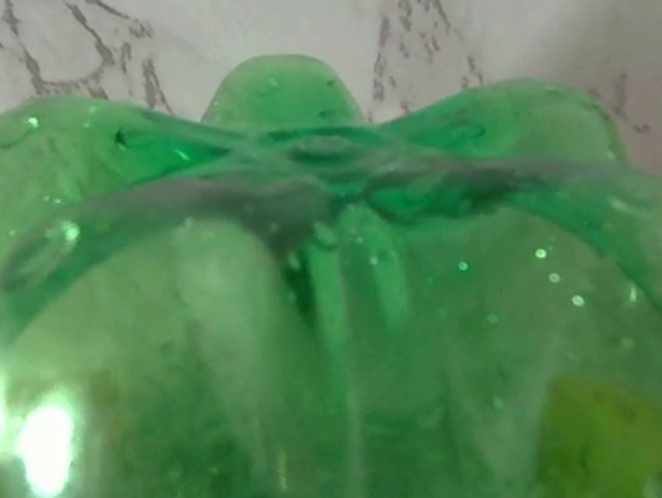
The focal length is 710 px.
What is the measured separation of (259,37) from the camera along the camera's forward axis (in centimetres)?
9.6

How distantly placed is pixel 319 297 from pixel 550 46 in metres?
0.07

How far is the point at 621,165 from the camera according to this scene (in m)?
0.12

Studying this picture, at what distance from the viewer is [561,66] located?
113 mm

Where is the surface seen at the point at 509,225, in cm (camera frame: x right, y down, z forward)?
(1.6, -0.2, 6.4)

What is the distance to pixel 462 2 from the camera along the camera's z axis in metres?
0.10

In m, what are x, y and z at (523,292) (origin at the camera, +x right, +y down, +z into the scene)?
(0.016, 0.004, 0.061)

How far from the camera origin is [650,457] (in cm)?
6.2

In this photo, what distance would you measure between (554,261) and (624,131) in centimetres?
6.9

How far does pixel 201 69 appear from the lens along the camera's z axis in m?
0.09

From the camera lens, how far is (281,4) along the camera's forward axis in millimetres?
95

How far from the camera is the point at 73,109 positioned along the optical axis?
85 millimetres

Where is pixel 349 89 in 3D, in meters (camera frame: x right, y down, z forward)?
(0.003, -0.023, 0.102)

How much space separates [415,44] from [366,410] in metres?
0.06

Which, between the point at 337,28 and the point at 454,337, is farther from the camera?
the point at 337,28

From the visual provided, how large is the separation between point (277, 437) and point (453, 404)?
1.4cm

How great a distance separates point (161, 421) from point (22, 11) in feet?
0.19

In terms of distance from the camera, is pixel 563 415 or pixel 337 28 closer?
pixel 563 415

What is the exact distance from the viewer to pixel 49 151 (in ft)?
0.28
